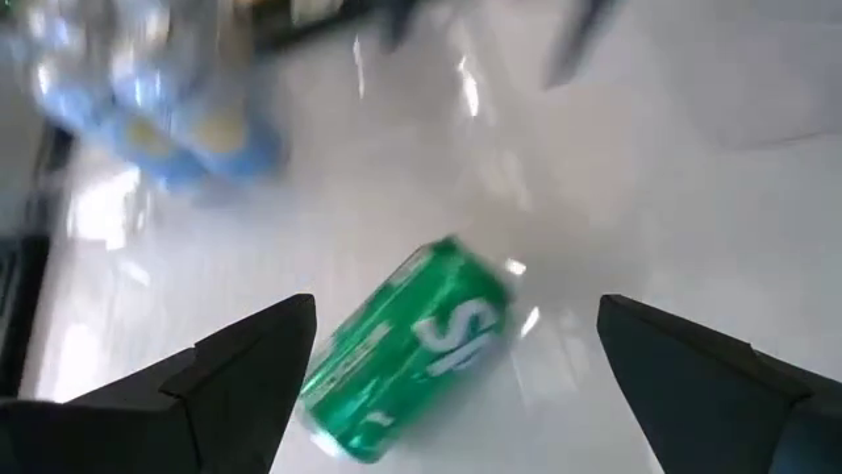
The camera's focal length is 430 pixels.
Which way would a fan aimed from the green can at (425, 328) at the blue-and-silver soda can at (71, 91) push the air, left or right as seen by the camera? left
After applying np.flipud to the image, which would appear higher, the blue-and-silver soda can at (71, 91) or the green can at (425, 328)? the green can
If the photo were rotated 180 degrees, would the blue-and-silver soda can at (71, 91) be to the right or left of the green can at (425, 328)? right
